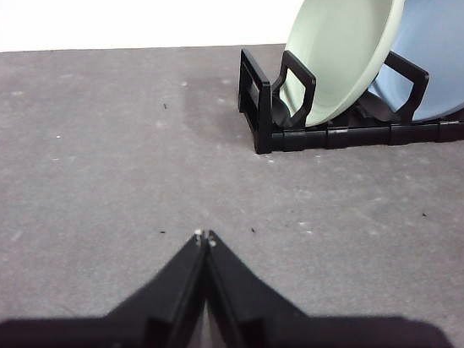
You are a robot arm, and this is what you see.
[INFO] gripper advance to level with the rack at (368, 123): 300 mm
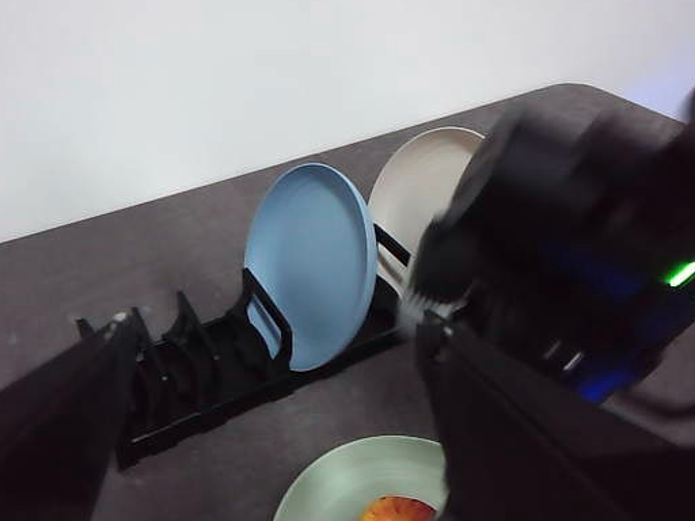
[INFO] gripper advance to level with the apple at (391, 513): 200 mm
